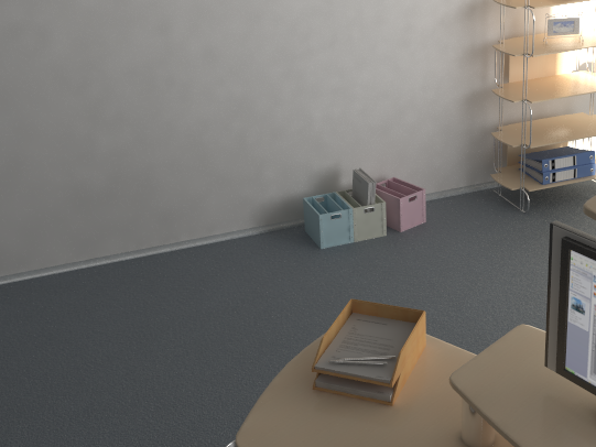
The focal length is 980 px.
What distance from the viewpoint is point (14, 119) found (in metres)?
4.65

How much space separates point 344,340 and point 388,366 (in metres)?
0.17

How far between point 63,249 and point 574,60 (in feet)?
9.92

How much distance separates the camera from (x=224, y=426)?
3.77 metres

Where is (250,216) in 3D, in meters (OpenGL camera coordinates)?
(-0.26, 0.04, -5.27)

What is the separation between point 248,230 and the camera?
17.3 ft

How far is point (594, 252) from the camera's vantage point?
2113mm

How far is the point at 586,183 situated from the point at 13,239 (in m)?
3.20

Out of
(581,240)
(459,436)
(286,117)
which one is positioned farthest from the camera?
(286,117)

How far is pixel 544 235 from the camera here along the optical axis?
5103 millimetres

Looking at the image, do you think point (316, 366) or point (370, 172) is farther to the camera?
point (370, 172)

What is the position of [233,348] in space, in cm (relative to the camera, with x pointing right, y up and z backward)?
(-28, -54, -427)

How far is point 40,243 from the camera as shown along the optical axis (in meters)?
4.94

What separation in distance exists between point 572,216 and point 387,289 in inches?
49.4

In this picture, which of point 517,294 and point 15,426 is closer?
point 15,426

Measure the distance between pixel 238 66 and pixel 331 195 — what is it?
0.88 meters

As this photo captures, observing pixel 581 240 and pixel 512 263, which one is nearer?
pixel 581 240

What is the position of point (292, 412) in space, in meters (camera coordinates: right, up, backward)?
(-0.02, -0.49, -2.60)

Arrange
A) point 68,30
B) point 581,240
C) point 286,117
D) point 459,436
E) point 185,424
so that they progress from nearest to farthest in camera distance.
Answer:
point 581,240 < point 459,436 < point 185,424 < point 68,30 < point 286,117

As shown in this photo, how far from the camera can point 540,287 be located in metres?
4.61

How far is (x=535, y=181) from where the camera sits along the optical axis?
5.40 metres

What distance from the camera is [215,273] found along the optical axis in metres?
4.91

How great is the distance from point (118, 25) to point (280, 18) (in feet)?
2.71
